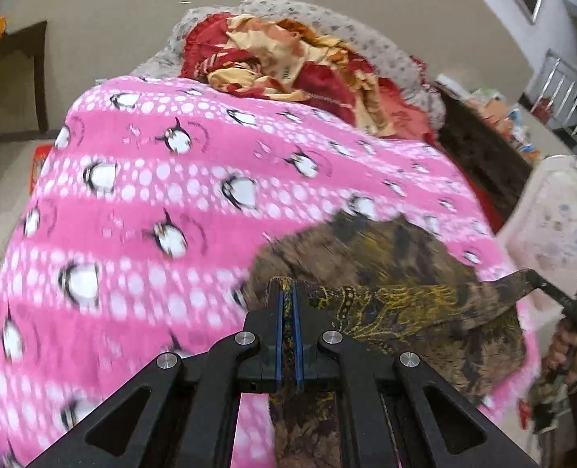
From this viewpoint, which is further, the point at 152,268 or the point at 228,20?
the point at 228,20

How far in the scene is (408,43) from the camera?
95.6cm

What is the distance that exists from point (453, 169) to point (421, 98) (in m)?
0.57

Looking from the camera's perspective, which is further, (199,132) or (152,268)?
(199,132)

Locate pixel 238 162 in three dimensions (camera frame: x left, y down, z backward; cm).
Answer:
(6.7, -9.5, -31.8)

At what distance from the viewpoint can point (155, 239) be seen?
9.51 inches

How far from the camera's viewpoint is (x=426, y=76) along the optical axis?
3.130 ft

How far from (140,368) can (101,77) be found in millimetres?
1443

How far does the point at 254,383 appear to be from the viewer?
66 millimetres

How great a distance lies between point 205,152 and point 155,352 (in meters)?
0.24

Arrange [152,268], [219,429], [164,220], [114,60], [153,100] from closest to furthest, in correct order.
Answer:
[219,429] < [152,268] < [164,220] < [153,100] < [114,60]

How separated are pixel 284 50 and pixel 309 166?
0.49 metres

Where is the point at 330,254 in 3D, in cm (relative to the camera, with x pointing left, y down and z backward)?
(-5.1, 2.5, -30.4)

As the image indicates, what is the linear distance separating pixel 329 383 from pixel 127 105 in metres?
0.39

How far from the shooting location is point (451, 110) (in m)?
1.11

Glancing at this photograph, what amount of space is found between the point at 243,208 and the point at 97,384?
258mm

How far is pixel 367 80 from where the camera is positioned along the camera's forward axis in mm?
775

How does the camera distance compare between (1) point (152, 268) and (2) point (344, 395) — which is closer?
(2) point (344, 395)

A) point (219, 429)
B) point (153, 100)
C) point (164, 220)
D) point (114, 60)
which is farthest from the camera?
point (114, 60)

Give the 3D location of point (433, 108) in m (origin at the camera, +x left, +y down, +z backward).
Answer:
(-0.743, -0.637, -0.999)

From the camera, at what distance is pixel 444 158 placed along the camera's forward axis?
66.3cm

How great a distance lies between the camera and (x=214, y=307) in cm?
23.0

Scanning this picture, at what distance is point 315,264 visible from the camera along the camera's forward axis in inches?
11.36
